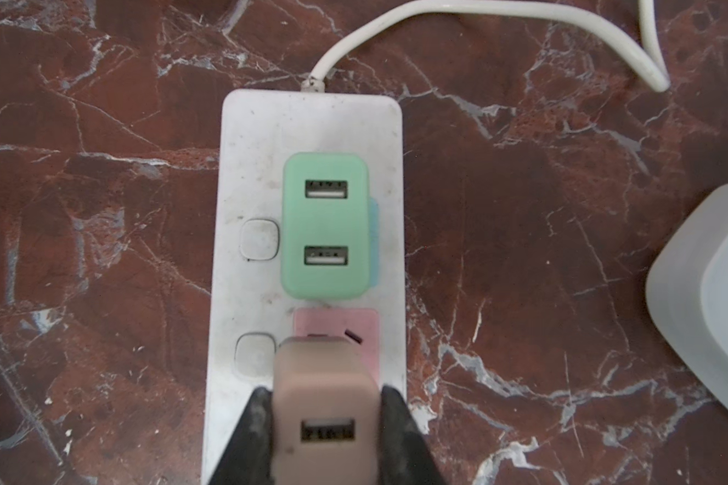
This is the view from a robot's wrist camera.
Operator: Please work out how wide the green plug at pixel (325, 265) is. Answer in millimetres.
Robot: 25 millimetres
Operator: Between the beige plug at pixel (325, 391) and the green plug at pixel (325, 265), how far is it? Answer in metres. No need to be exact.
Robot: 0.03 metres
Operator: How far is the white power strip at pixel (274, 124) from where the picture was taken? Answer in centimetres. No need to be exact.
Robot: 16 centimetres
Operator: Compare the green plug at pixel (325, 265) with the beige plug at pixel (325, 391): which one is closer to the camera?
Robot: the beige plug
